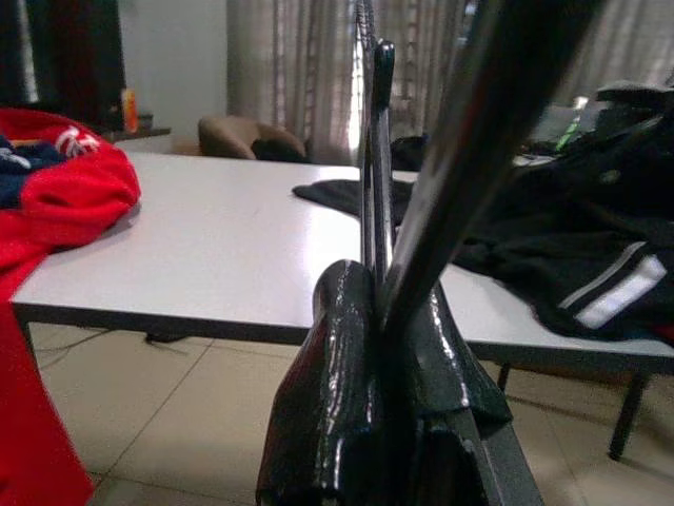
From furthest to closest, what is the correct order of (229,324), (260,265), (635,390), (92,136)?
1. (635,390)
2. (92,136)
3. (260,265)
4. (229,324)

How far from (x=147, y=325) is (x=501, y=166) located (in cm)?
28.4

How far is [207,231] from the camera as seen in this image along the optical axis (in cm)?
44.9

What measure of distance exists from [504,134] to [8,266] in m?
0.389

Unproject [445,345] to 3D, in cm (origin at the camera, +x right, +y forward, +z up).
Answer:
(1.6, 6.6, -1.4)

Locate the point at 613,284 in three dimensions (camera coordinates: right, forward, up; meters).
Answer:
(0.192, 0.301, -0.022)

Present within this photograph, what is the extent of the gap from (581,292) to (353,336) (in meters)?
0.290

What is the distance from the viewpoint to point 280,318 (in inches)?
11.53

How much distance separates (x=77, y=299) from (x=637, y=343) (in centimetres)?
38.9

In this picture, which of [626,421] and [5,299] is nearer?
[5,299]

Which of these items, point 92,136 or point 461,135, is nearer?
point 461,135

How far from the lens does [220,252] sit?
1.295ft

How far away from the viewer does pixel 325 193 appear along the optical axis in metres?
0.618

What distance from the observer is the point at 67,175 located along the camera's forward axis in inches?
15.71

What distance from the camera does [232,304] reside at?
0.308 m

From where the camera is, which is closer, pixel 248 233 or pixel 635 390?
pixel 248 233

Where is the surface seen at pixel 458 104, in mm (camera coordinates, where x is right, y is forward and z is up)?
(17, 63, 22)

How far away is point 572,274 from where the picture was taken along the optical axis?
0.324 metres

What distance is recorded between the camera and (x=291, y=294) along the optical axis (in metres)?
0.328

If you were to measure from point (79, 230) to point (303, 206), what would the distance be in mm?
264

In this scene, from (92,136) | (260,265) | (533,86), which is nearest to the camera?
(533,86)

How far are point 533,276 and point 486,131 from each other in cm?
31.0

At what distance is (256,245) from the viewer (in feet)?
1.378
